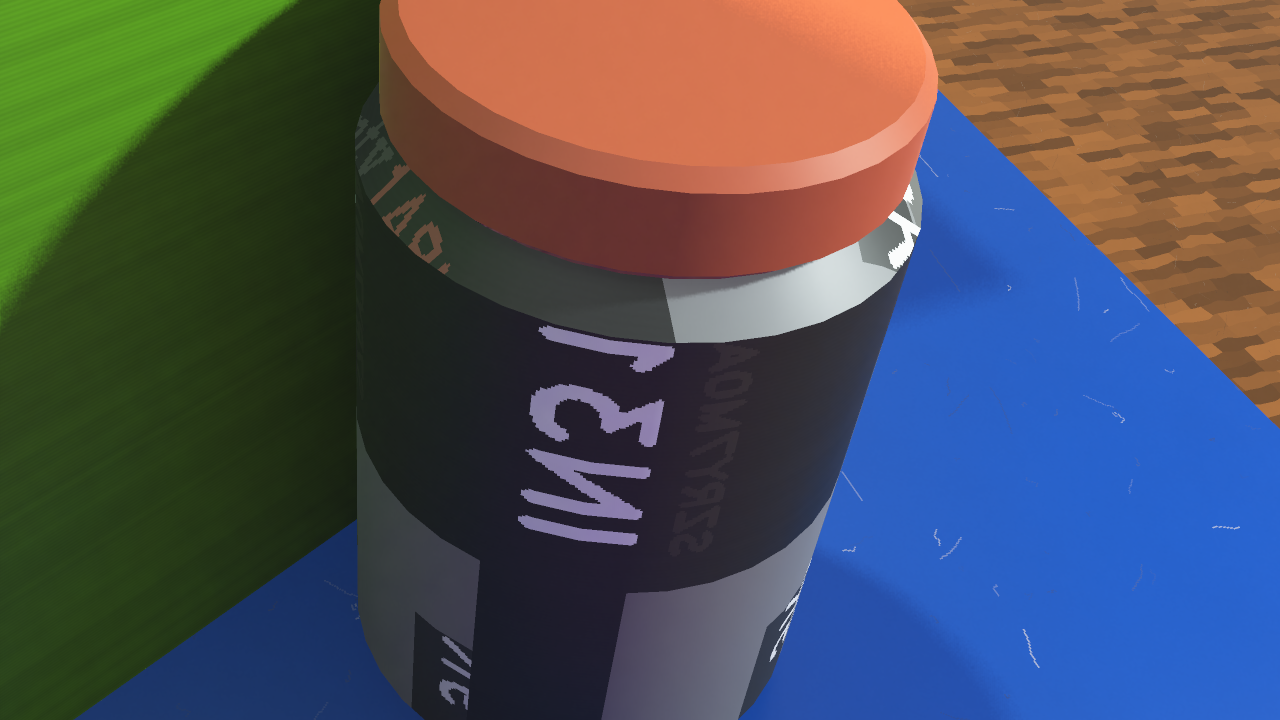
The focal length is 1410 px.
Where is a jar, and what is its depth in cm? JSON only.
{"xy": [617, 336], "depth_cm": 15.4}
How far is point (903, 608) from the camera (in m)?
0.25
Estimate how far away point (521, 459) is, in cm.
17.0
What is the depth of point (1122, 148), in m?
1.59
